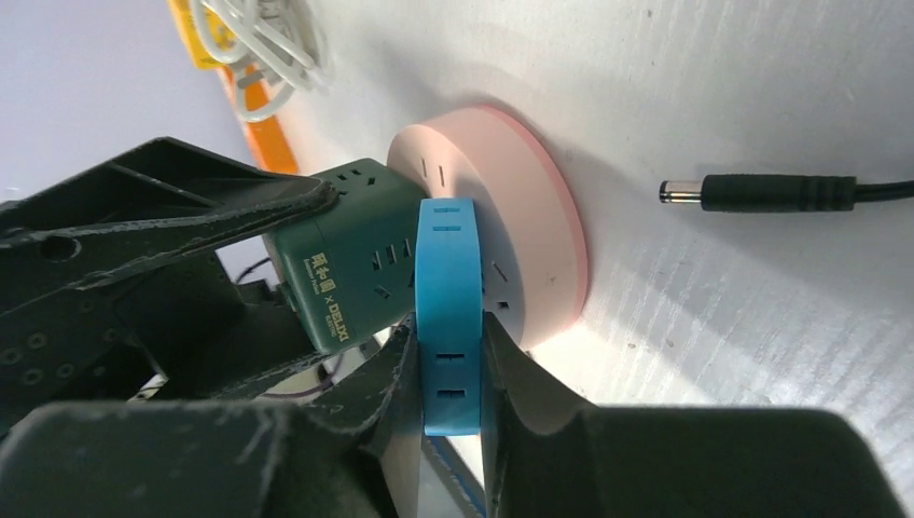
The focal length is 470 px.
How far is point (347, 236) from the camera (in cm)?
16.2
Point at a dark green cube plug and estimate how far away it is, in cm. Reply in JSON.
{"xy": [341, 254], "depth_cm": 16.3}
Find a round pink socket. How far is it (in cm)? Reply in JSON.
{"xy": [471, 155], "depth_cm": 14.7}
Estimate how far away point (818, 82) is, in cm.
8.6
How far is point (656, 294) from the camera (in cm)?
14.0
